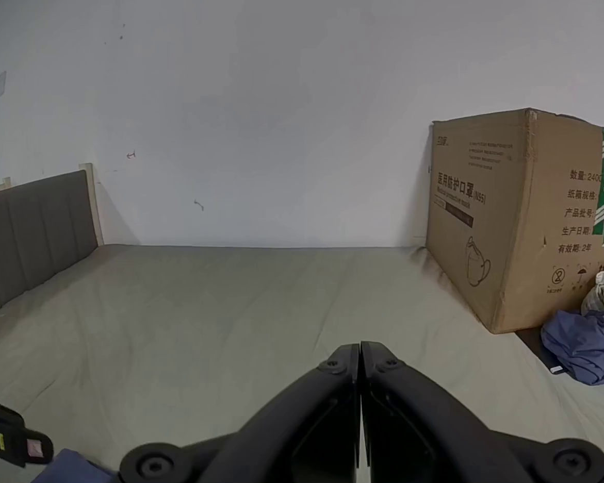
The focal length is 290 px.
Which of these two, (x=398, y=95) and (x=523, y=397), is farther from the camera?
(x=398, y=95)

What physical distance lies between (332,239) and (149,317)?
28.78 inches

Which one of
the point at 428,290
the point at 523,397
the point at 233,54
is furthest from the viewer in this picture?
the point at 233,54

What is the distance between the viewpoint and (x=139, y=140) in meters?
1.12

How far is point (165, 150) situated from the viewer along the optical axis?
1.12 meters

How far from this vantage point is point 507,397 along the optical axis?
0.37 m

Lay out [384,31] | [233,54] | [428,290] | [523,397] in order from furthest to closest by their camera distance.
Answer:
[233,54]
[384,31]
[428,290]
[523,397]

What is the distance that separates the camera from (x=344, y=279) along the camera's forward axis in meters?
0.87

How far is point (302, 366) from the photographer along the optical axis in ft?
1.75

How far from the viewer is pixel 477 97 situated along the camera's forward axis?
0.90 meters

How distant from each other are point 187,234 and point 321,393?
4.125 feet

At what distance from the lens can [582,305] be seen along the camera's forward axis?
449 mm

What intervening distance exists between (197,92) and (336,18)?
603 mm

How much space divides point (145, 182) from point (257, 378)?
1024mm

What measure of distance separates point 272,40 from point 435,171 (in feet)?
2.61

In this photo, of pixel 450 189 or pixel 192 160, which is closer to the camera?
pixel 450 189

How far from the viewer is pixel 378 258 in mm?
1013

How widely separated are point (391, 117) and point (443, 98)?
222mm

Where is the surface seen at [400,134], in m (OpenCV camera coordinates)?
(0.356, -0.401, 0.996)

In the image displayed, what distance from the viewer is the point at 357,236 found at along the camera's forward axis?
1149 millimetres

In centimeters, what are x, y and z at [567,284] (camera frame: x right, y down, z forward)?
(60.0, 11.6, 47.9)

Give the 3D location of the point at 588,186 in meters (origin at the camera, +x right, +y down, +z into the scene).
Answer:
(0.596, -0.108, 0.401)
